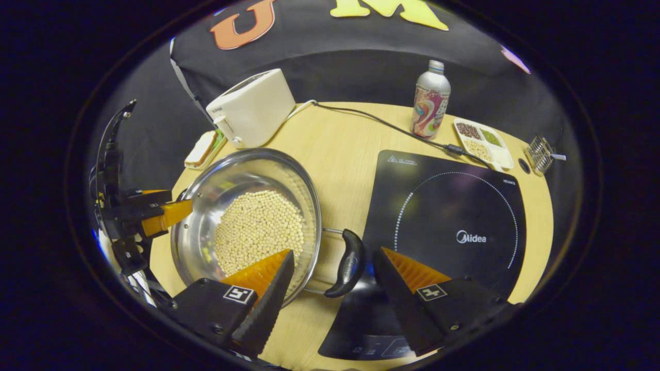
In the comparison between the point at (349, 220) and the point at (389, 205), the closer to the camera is the point at (389, 205).
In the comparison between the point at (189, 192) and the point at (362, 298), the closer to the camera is the point at (362, 298).
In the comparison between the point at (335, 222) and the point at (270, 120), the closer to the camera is the point at (335, 222).
